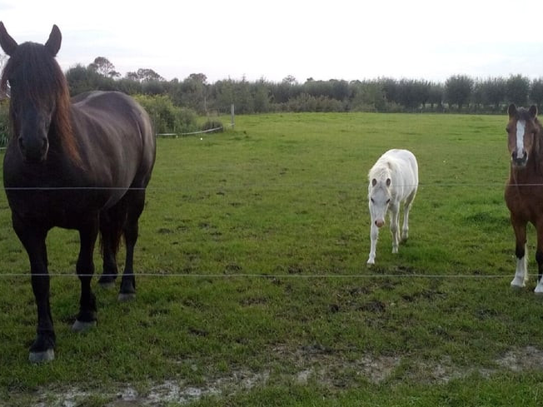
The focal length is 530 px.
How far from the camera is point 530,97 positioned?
39568 millimetres

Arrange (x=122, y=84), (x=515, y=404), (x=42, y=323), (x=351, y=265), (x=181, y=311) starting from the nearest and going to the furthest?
1. (x=515, y=404)
2. (x=42, y=323)
3. (x=181, y=311)
4. (x=351, y=265)
5. (x=122, y=84)

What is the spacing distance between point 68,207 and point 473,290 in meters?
3.85

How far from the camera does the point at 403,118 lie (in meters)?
36.2

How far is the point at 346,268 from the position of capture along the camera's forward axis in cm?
599

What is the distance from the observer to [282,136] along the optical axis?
74.1 ft

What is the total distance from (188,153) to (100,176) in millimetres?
12582

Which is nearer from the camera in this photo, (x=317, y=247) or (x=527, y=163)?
(x=527, y=163)

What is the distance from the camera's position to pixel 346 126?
2924 centimetres

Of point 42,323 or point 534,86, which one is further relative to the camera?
point 534,86

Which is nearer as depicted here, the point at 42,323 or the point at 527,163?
the point at 42,323

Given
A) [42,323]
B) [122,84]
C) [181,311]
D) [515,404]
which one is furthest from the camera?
[122,84]

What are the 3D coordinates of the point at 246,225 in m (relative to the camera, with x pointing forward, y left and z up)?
(7.93, 0.38, -0.32)

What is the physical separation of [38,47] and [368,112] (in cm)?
4388

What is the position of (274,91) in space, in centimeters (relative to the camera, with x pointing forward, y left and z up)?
(5488, -31, 1153)

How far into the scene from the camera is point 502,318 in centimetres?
465

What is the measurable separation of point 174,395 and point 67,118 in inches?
80.9

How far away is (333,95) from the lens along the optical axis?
56.2 m

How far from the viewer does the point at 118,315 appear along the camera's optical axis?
4726 millimetres

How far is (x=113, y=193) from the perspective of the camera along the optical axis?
15.0 feet

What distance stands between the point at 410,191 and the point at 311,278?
2.33m

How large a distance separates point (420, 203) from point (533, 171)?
14.9 feet

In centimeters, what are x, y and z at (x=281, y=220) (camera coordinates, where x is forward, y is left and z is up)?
(819, -15, -26)
